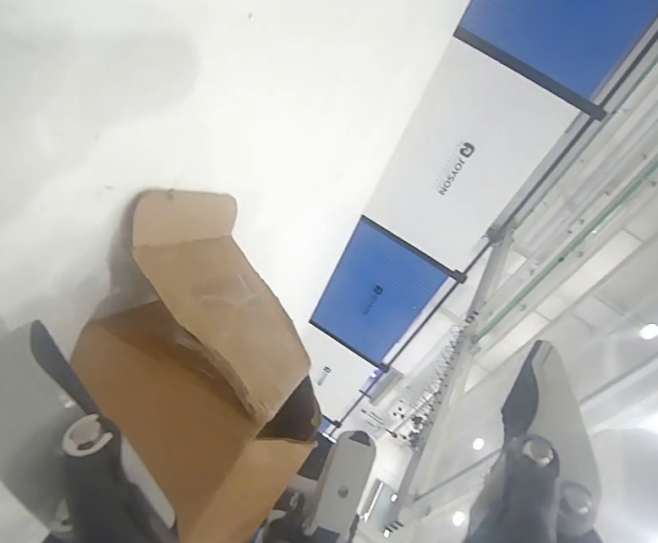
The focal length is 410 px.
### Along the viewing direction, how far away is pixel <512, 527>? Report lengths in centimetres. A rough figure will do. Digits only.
7

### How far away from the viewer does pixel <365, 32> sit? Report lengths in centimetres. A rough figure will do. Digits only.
24

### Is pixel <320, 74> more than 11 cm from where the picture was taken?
yes

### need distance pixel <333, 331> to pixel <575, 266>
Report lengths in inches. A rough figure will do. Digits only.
130

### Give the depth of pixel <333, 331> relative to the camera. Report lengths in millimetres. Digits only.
4088

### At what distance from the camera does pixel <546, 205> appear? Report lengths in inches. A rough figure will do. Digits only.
217

